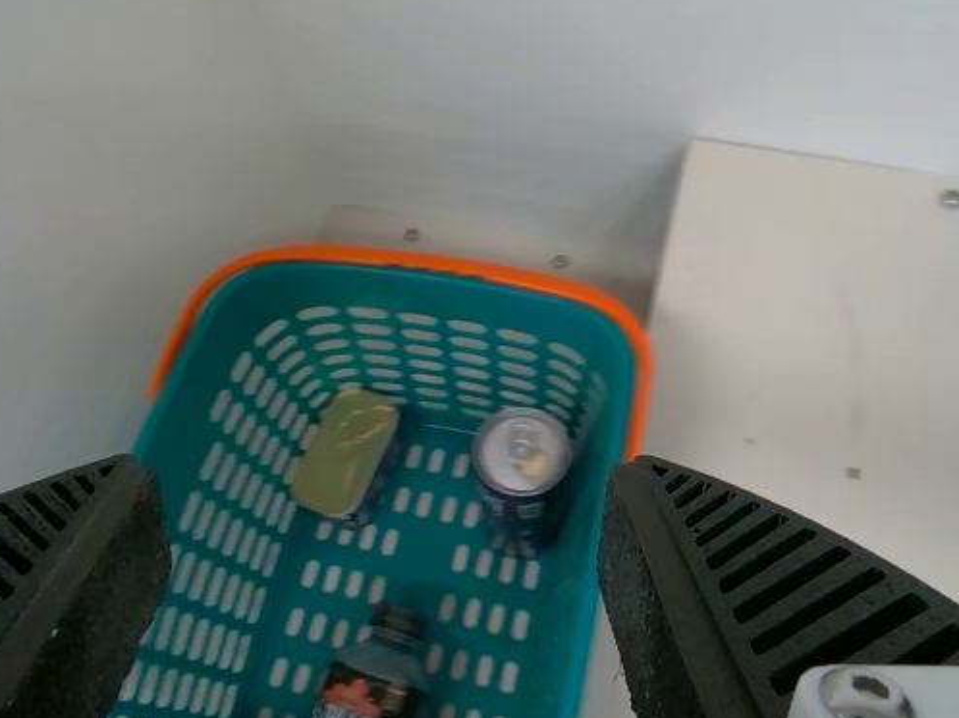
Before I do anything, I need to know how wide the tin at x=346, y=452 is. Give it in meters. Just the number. 0.061
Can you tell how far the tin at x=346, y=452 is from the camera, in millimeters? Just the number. 560
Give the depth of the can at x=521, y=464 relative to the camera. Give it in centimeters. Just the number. 43.0
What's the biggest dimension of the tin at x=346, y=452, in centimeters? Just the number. 9.9
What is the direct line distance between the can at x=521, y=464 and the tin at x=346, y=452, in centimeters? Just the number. 17.3
